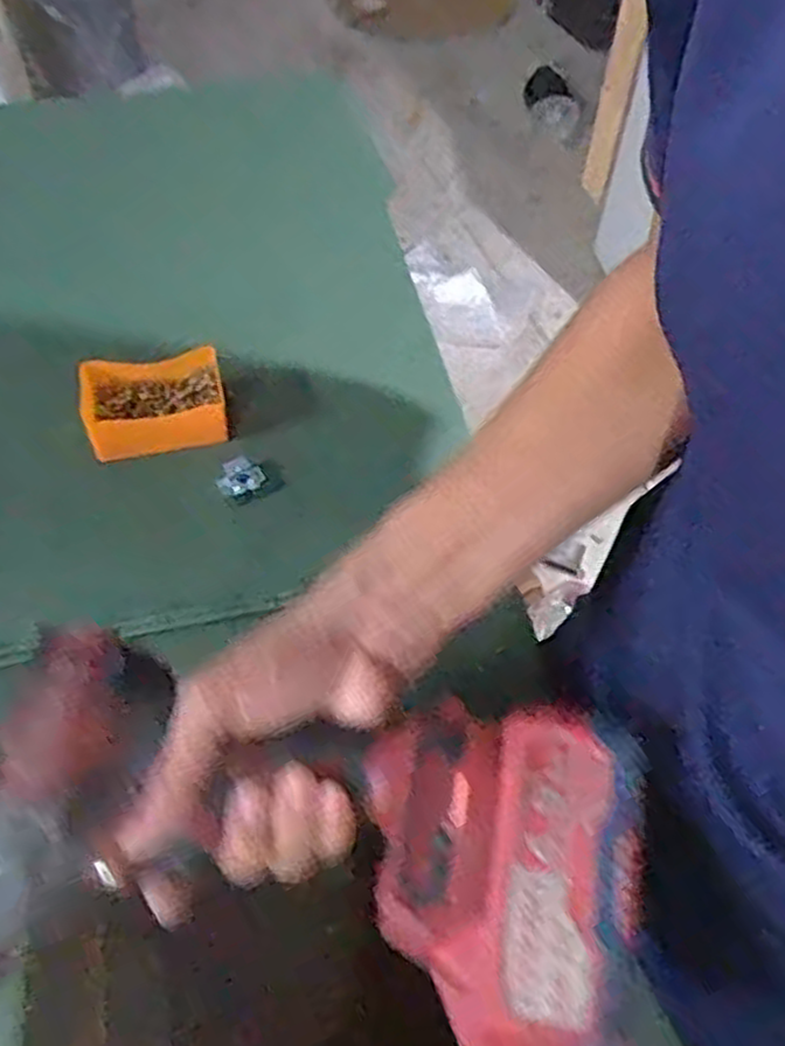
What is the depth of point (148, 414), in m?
0.563
